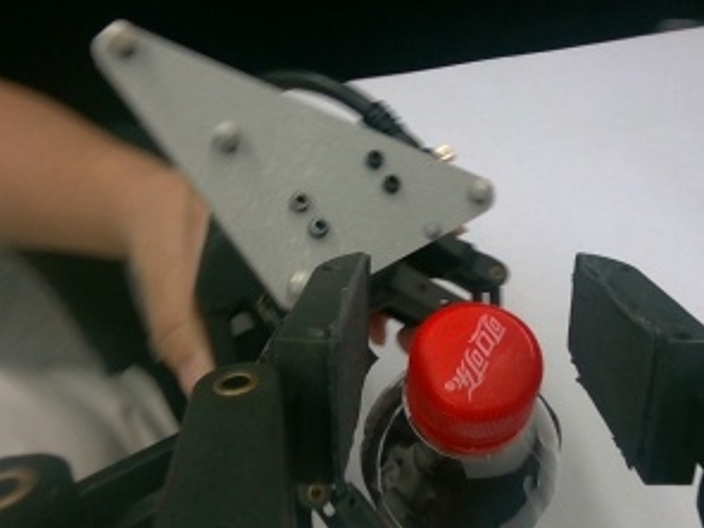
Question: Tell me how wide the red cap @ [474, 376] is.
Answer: 1.0 inches.

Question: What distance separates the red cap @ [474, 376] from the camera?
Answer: 3.7 inches.

